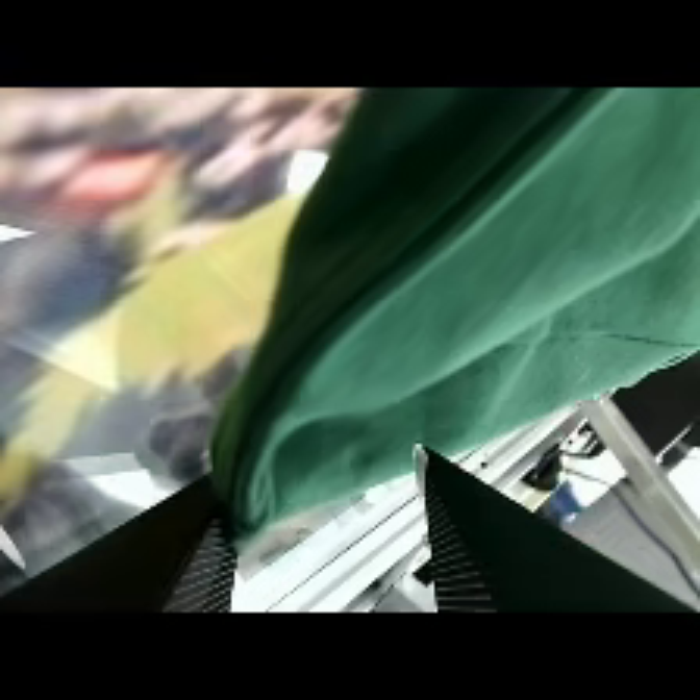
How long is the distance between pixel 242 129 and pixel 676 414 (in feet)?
2.232

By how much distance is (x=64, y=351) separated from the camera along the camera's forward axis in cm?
15.6

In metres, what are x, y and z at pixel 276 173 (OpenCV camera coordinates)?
(-0.011, -0.040, 0.160)

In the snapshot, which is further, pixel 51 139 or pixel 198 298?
pixel 198 298

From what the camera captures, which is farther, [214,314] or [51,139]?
[214,314]

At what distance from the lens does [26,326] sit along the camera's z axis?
14.4 centimetres

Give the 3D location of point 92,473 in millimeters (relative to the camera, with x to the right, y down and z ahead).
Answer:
(-63, 30, 201)

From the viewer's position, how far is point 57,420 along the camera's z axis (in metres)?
0.173

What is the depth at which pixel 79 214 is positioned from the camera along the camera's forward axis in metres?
0.132

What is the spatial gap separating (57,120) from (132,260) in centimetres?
3.9

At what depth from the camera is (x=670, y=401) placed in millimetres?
723

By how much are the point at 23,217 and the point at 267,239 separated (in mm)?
64

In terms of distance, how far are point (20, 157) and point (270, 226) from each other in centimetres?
6.8

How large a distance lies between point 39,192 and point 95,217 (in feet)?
0.045

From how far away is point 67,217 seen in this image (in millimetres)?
130

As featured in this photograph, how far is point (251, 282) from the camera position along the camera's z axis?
18.6 centimetres

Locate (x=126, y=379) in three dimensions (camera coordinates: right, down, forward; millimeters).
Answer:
(-48, 4, 180)

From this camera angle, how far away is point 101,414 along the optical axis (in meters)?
0.183

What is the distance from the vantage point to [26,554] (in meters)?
0.210

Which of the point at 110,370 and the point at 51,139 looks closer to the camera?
the point at 51,139

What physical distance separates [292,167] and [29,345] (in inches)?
2.60
